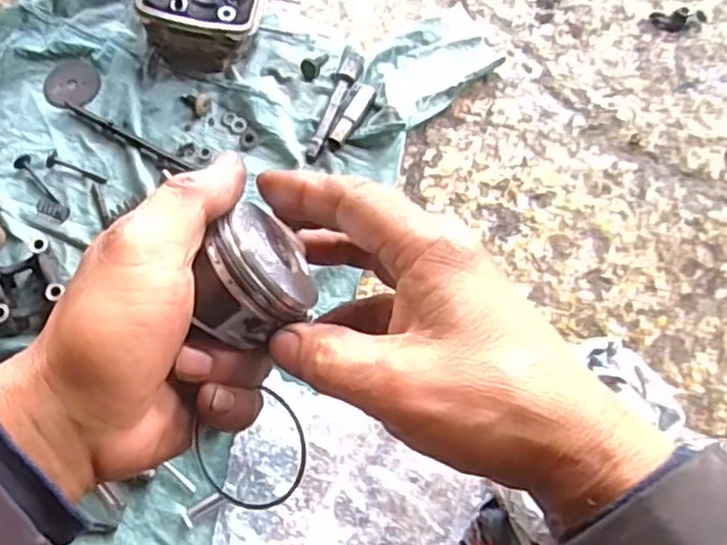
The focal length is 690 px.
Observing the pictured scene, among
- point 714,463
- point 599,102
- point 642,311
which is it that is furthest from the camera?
point 599,102

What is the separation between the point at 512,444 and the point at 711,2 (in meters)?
0.83

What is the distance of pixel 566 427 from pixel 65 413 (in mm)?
159

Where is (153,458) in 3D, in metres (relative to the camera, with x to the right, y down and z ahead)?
(-0.077, 0.068, 0.245)

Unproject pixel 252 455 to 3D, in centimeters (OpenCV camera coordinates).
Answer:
(-9.9, 16.2, 60.3)

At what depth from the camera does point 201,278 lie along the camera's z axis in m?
0.24

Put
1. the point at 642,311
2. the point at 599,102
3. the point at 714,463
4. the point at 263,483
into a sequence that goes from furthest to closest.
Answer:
the point at 599,102, the point at 642,311, the point at 263,483, the point at 714,463

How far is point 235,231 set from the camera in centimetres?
24.6

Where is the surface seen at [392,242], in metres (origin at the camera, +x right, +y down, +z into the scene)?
(0.009, -0.010, 0.240)

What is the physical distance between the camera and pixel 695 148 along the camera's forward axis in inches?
31.01

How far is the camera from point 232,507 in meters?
0.60

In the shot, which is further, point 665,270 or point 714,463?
point 665,270

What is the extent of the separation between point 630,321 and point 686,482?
1.723 ft

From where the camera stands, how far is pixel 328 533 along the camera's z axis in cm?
59.2

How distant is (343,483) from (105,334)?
1.418 ft

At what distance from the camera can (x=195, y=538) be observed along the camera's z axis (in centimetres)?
59.1

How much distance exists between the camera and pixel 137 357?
221 millimetres

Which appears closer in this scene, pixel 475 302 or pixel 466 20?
pixel 475 302

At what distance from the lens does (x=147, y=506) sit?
597 mm

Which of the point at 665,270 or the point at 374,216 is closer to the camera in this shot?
the point at 374,216

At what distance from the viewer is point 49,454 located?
0.22m

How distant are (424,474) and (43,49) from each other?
634 mm

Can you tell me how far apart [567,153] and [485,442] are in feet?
2.03
